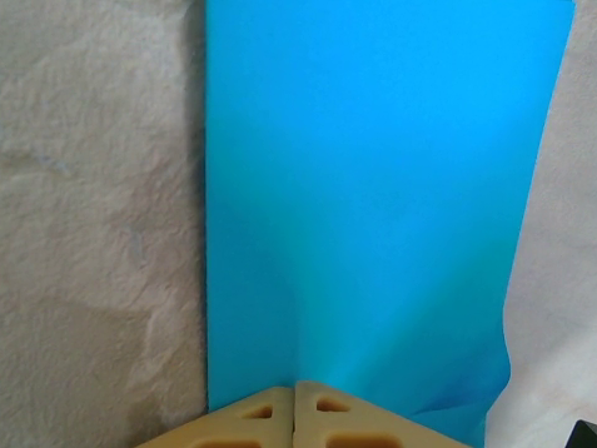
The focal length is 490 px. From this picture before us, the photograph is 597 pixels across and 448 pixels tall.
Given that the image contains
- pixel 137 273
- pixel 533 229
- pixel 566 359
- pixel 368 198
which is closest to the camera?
pixel 137 273

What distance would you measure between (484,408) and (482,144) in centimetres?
9.0

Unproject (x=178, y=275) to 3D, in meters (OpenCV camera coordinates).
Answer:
(-0.017, 0.007, 0.069)

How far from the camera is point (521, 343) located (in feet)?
0.536

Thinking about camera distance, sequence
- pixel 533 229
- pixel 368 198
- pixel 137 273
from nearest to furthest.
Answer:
pixel 137 273
pixel 368 198
pixel 533 229

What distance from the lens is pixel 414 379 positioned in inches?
4.78

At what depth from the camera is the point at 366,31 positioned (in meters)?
0.076

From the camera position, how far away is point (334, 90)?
75 mm

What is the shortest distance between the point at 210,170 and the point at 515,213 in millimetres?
90

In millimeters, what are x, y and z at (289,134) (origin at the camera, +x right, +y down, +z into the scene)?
(-1, -13, 73)

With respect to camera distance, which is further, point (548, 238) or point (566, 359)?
point (566, 359)

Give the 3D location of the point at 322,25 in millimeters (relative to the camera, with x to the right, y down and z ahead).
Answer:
(3, -28, 70)

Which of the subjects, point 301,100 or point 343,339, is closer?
point 301,100

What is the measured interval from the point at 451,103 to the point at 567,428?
219mm

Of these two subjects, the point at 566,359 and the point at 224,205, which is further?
the point at 566,359

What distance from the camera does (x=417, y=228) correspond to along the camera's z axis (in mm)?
101

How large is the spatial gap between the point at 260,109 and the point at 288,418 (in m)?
0.047

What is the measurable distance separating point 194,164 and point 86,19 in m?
0.021

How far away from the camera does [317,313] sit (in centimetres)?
9.0

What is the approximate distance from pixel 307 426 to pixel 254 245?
1.11 inches

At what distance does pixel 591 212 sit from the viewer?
0.549 feet

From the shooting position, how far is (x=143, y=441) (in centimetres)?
7.4

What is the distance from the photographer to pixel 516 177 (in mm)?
120
